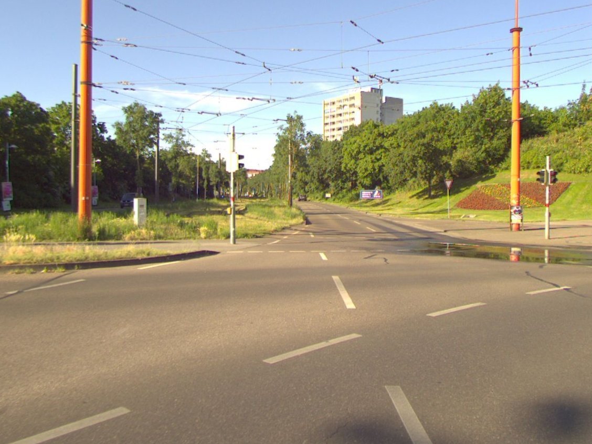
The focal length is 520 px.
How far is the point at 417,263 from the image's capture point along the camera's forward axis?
1219 cm

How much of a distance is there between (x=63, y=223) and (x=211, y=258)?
1210 cm

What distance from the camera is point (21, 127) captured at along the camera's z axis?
49804 mm

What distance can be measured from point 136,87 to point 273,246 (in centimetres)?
806

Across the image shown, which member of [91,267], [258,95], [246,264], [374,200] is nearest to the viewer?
[91,267]

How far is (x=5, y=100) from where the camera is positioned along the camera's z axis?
49.2 m

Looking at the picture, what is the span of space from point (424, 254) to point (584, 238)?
10676 millimetres

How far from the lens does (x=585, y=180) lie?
1976 inches

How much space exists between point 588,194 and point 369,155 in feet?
94.2

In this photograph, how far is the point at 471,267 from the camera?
38.6 feet

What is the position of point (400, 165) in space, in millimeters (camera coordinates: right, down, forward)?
(11008, -5808, 55664)

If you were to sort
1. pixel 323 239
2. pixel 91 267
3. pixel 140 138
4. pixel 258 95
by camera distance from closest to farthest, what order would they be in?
pixel 91 267, pixel 323 239, pixel 258 95, pixel 140 138

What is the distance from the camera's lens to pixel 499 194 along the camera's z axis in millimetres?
51306

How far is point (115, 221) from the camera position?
22.7 metres

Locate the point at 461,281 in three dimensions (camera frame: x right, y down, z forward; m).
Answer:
(3.00, 1.03, 9.73)

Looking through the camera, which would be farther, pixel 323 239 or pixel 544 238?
pixel 544 238

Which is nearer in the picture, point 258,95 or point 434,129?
point 258,95

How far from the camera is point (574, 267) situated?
12.3 m

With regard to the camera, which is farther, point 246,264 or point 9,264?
point 246,264

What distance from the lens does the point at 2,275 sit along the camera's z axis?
29.4ft

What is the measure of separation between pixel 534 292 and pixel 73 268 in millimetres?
8244

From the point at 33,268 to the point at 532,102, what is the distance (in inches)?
2588

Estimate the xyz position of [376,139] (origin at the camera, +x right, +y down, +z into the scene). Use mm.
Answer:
(10728, -10766, 70434)
